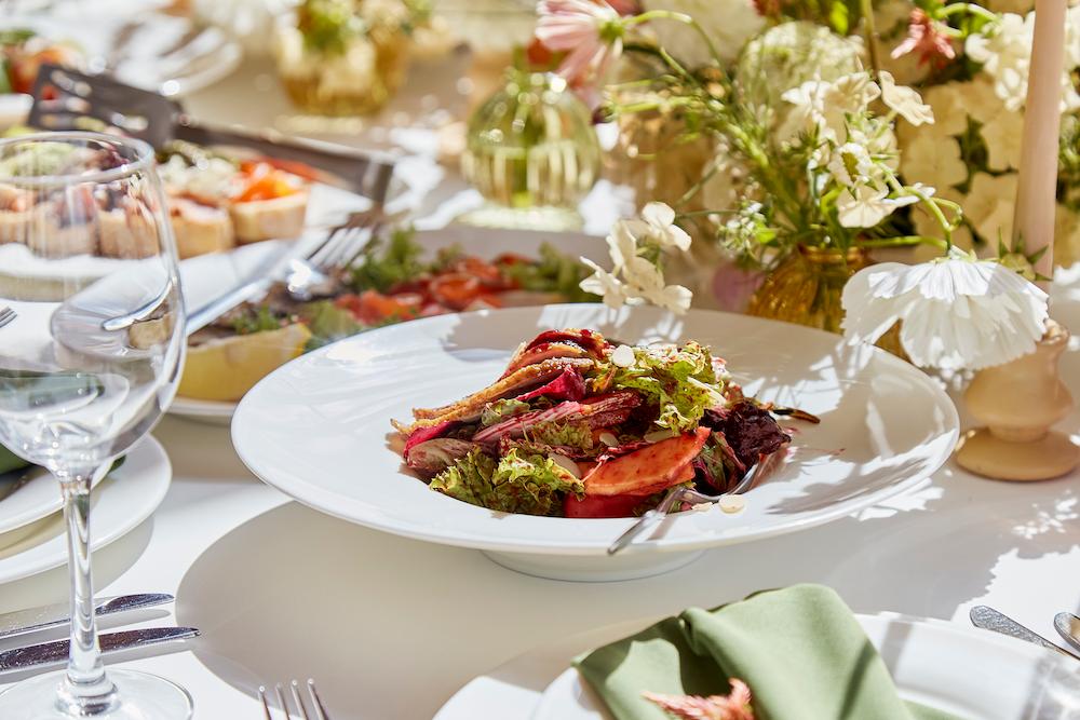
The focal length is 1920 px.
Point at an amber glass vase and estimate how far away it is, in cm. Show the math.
Location: (814, 290)
Endpoints: (765, 279), (899, 325)
Apparent span = √((899 - 765)² + (325 - 279)²) = 142 px
True span ≈ 6.8 cm
Depth = focal length · true span / apparent span = 1920 · 6.8 / 142 = 91.9 cm
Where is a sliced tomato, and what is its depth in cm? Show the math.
Location: (648, 466)
Endpoints: (585, 490), (707, 438)
Apparent span = √((707 - 585)² + (490 - 438)²) = 133 px
True span ≈ 5.2 cm
Depth = focal length · true span / apparent span = 1920 · 5.2 / 133 = 75.1 cm
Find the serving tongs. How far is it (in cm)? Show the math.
Location: (173, 123)
Endpoints: (34, 87), (390, 178)
Apparent span = √((390 - 34)² + (178 - 87)²) = 367 px
True span ≈ 25.8 cm
Depth = focal length · true span / apparent span = 1920 · 25.8 / 367 = 135.0 cm
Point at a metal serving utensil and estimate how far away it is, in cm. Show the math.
Location: (679, 499)
Endpoints: (608, 548), (774, 453)
Apparent span = √((774 - 608)² + (548 - 453)²) = 191 px
True span ≈ 7.3 cm
Depth = focal length · true span / apparent span = 1920 · 7.3 / 191 = 73.4 cm
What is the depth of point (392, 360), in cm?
87.7
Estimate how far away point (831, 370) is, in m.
0.848
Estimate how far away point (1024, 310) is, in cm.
76.4
